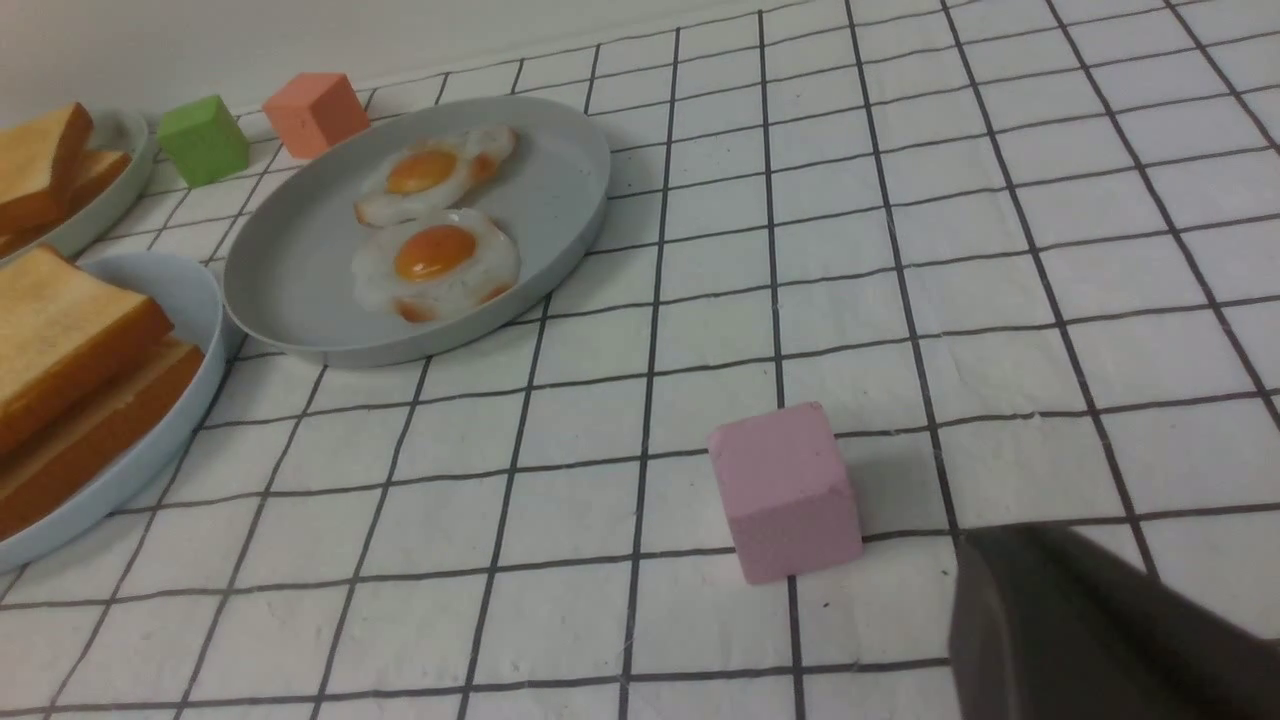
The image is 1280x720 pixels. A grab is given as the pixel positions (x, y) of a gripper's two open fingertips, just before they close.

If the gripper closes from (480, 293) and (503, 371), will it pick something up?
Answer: Yes

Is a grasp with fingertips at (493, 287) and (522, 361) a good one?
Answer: Yes

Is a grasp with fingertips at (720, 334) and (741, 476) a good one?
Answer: No

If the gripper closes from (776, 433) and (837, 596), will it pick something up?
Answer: Yes

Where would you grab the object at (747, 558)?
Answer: [[694, 537], [880, 485]]

